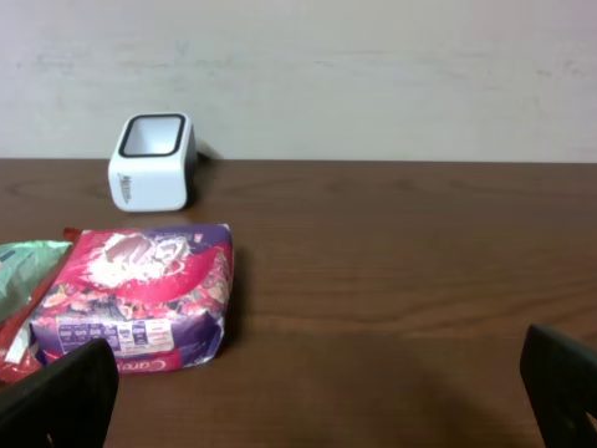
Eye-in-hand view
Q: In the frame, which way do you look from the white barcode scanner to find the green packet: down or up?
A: down
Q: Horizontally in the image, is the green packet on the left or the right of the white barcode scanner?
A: left
